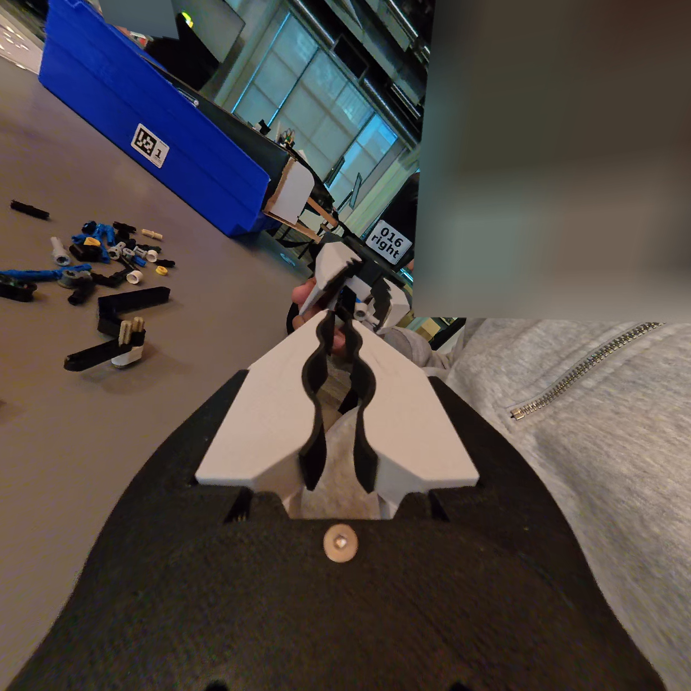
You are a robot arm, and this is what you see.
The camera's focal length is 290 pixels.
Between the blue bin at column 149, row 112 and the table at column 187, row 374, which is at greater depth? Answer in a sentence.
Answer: The blue bin is farther.
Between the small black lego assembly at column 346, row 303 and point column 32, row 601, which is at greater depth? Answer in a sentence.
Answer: The small black lego assembly at column 346, row 303 is farther.
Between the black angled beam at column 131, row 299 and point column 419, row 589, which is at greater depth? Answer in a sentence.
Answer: The black angled beam at column 131, row 299 is farther.
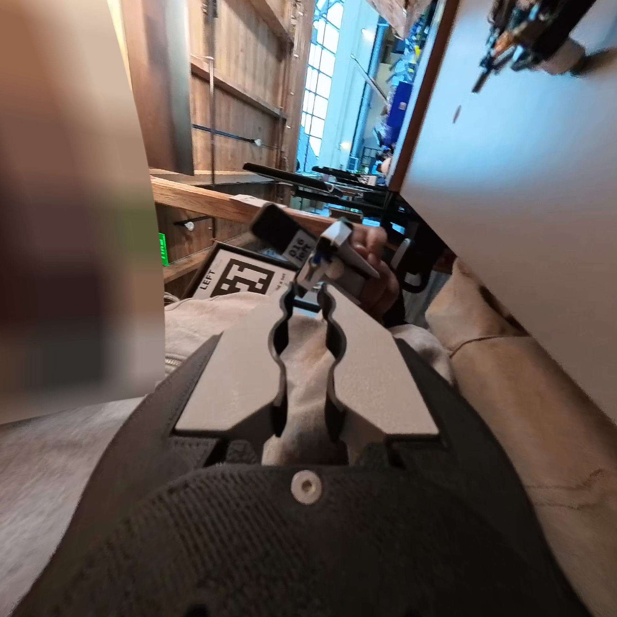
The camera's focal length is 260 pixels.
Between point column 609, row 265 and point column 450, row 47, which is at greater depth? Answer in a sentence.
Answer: Point column 450, row 47 is farther.
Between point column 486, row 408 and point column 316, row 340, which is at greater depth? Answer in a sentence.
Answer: Point column 316, row 340 is farther.
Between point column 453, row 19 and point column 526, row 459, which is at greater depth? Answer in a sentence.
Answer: Point column 453, row 19 is farther.
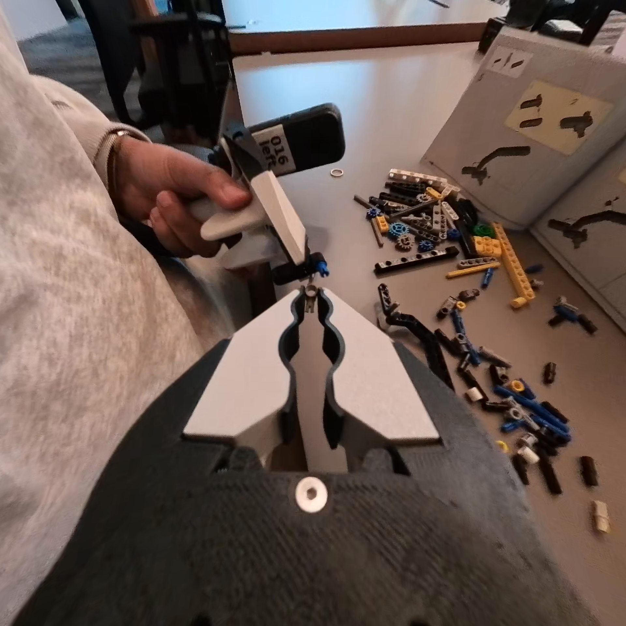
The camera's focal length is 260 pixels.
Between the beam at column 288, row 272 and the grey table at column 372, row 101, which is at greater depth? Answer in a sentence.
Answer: The grey table is farther.
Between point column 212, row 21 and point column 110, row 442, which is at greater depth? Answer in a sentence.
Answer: Point column 212, row 21 is farther.
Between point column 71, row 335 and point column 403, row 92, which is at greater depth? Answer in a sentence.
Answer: Point column 403, row 92 is farther.
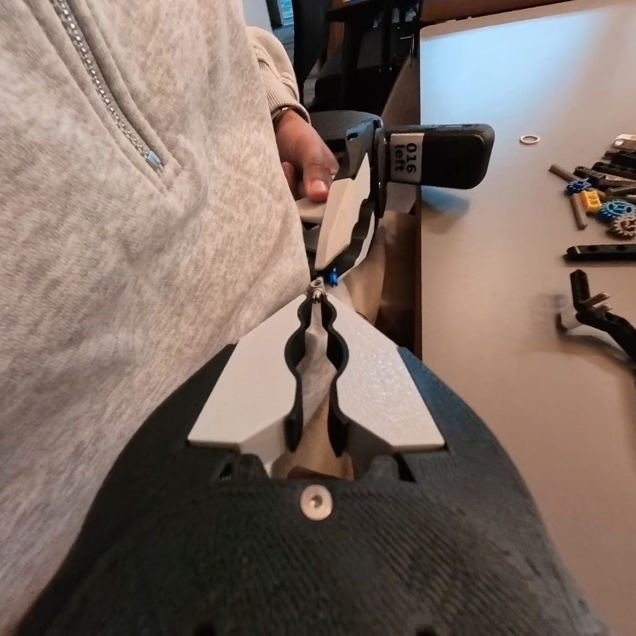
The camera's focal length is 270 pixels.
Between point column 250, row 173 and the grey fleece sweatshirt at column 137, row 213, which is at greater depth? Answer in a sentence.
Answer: Point column 250, row 173 is farther.
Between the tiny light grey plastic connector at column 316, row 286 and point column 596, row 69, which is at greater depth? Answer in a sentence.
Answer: Point column 596, row 69 is farther.
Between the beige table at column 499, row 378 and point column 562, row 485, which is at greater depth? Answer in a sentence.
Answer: The beige table at column 499, row 378 is farther.
